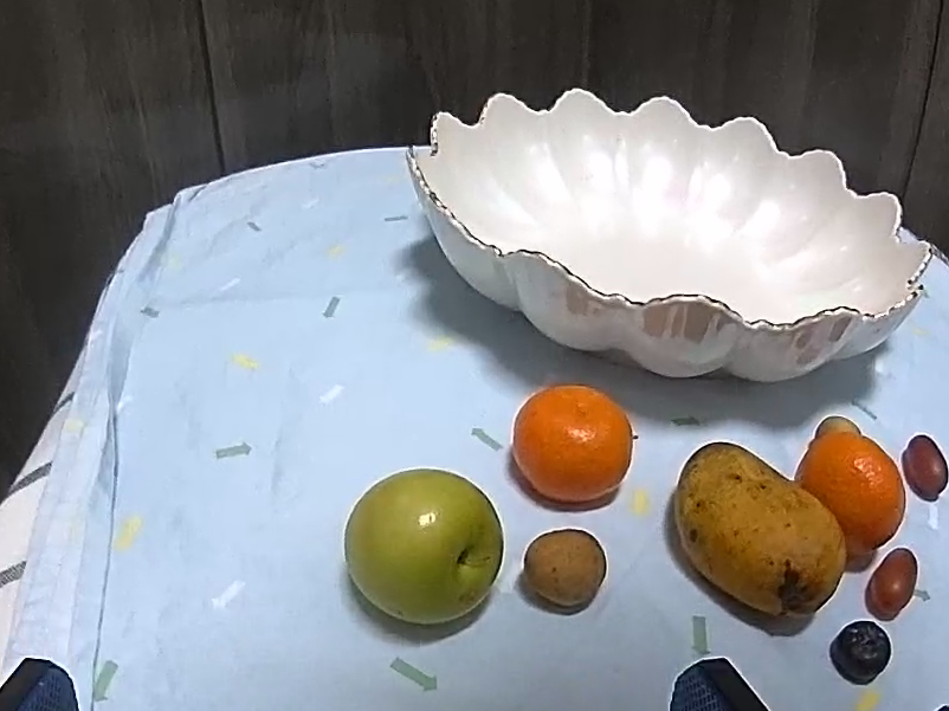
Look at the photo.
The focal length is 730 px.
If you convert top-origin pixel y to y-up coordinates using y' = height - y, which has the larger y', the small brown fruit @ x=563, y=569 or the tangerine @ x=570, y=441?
The tangerine
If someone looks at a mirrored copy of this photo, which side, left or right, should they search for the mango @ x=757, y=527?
Left
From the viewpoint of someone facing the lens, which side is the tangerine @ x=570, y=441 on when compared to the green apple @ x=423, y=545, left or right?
Left
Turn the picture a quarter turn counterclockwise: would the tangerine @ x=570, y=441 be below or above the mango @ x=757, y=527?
Below
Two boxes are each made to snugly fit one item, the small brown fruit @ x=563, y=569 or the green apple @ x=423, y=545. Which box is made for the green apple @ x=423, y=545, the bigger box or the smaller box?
The bigger box
